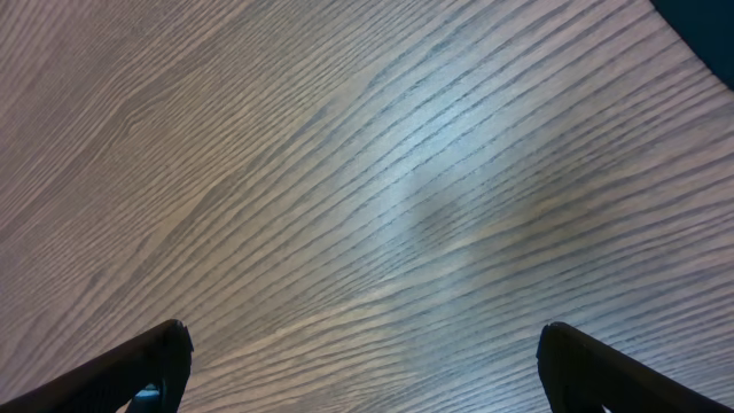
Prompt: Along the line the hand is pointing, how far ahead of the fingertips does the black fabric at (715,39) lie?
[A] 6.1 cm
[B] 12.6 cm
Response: B

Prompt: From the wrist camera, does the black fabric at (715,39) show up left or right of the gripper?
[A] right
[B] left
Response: A

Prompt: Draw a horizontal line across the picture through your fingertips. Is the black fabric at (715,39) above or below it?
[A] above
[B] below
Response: A

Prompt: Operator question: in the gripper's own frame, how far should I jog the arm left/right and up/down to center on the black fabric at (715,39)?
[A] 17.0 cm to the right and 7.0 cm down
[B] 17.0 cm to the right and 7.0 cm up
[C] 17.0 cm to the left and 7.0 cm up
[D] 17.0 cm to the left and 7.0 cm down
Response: B

